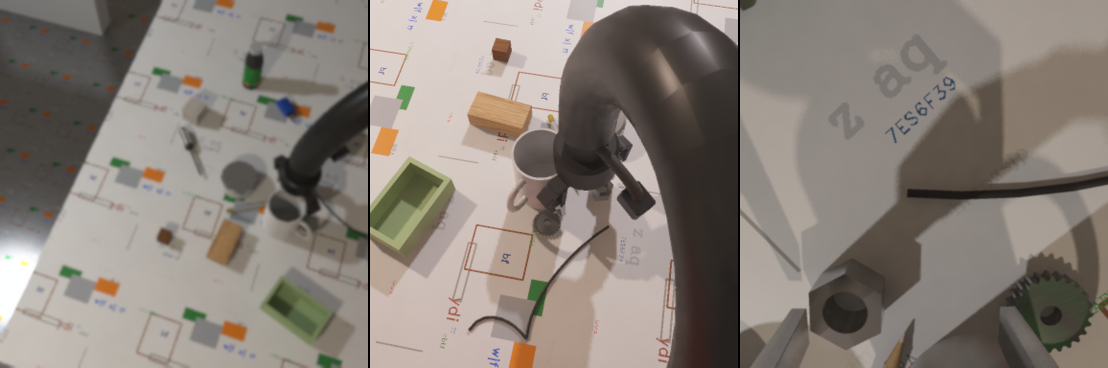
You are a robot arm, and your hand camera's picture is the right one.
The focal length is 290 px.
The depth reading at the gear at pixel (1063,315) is 14 centimetres.
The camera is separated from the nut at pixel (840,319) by 14 centimetres.
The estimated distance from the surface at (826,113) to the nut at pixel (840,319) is 10 centimetres.
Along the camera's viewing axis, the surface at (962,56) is 13 centimetres out.
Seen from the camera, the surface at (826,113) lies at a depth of 13 centimetres.
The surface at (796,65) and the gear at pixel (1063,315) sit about 17 centimetres from each other.
